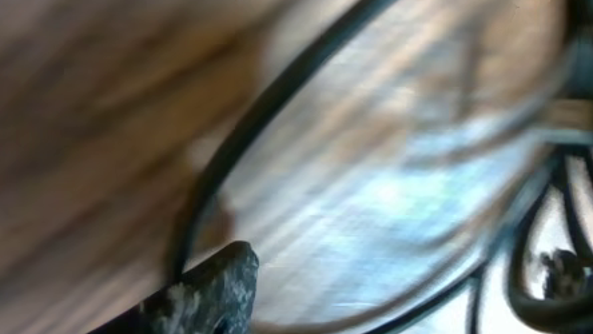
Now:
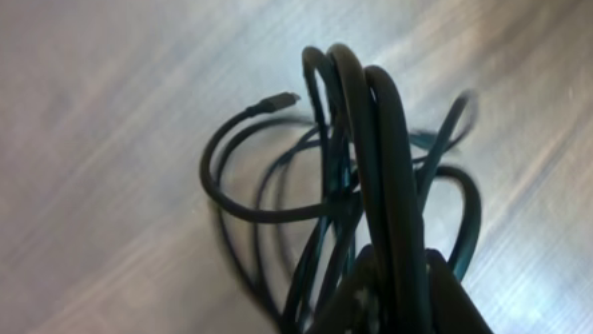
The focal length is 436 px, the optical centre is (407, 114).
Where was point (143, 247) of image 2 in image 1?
out of view
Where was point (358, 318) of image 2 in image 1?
on the gripper
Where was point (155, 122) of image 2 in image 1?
out of view
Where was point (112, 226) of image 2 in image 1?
out of view
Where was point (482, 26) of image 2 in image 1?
out of view
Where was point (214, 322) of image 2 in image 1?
out of view
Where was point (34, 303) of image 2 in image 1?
out of view
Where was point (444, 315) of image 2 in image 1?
on the gripper
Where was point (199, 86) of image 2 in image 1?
out of view
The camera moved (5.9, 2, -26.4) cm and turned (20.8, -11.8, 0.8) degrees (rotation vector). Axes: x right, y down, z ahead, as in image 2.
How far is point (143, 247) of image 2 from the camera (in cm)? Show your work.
Same point in image 1: out of view, so can't triangulate
Depth: about 32.5 cm
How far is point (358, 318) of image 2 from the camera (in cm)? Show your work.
Same point in image 1: it moves with the camera, so can't triangulate
Depth: about 6.5 cm
